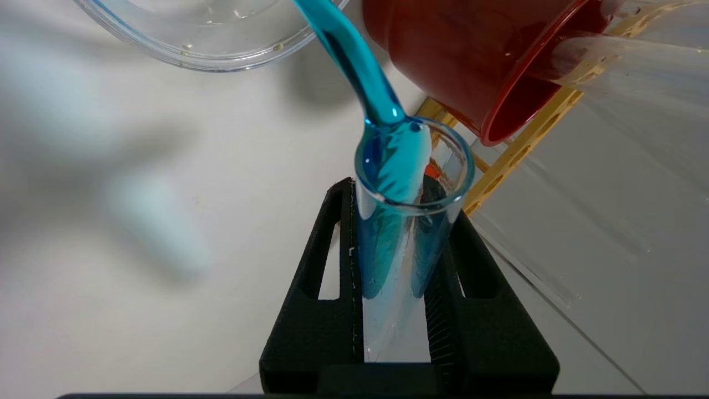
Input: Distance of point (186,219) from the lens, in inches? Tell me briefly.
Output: Depth: 8.1 inches.
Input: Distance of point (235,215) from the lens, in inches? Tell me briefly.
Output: Depth: 9.3 inches.
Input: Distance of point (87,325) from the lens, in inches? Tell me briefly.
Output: Depth: 8.4 inches.
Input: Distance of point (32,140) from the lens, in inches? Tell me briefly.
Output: Depth: 4.8 inches.
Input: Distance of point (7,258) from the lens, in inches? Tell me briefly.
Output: Depth: 5.8 inches.
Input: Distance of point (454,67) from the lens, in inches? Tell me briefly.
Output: Depth: 5.8 inches.
